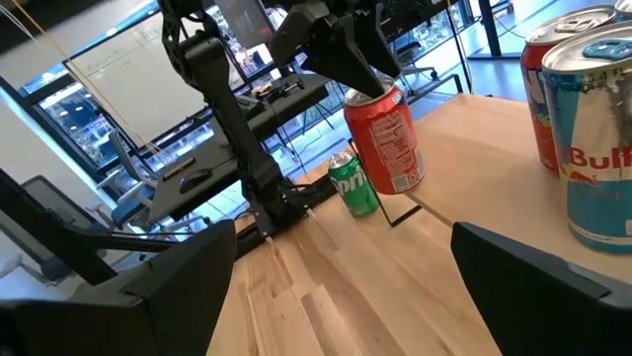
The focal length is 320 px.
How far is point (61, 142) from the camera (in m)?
3.00
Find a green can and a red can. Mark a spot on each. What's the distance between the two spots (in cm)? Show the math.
Green can: at (356, 192), depth ~ 57.9 cm
Red can: at (378, 118), depth ~ 30.7 cm
Difference across the image ~ 8.4 cm
Depth difference = 57.9 - 30.7 = 27.2 cm
Distance = sqrt(difference across the image**2 + depth difference**2) = sqrt(8.4**2 + 27.2**2) = 28.5 cm
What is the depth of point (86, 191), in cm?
292.8
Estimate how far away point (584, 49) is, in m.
0.17
